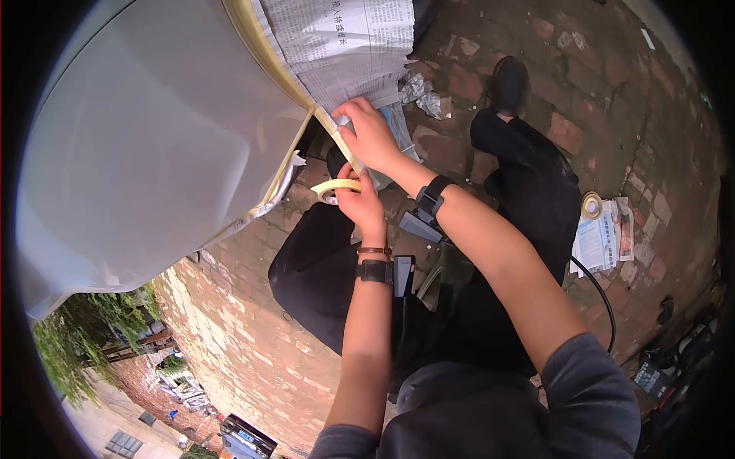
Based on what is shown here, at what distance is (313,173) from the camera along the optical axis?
87.4 centimetres

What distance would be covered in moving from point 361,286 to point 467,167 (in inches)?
22.01

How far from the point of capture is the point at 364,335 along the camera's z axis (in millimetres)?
344

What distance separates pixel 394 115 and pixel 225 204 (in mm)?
350

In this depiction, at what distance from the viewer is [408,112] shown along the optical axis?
28.19 inches

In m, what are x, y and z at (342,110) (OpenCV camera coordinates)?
(-0.057, -0.197, 0.351)

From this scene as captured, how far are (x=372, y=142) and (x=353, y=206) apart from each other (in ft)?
0.390

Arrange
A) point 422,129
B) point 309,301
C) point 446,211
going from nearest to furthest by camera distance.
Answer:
point 446,211, point 309,301, point 422,129

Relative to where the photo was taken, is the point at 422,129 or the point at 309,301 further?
the point at 422,129

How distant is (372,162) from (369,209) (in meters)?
0.085

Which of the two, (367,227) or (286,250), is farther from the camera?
(286,250)

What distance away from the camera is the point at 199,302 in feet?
5.922

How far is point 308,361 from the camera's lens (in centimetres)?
143.4

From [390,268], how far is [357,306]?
85 mm

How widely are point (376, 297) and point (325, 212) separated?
32.8 centimetres

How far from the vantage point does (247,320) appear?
1.497 metres

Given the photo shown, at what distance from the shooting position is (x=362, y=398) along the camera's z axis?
0.267 m

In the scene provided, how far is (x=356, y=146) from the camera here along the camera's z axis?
351mm

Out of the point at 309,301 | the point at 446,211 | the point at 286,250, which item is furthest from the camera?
the point at 286,250

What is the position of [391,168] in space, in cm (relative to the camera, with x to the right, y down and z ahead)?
(2.2, -9.2, 34.3)

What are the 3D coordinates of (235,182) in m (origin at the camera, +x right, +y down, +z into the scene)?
(-0.202, -0.067, 0.289)

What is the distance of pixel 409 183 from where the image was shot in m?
0.335
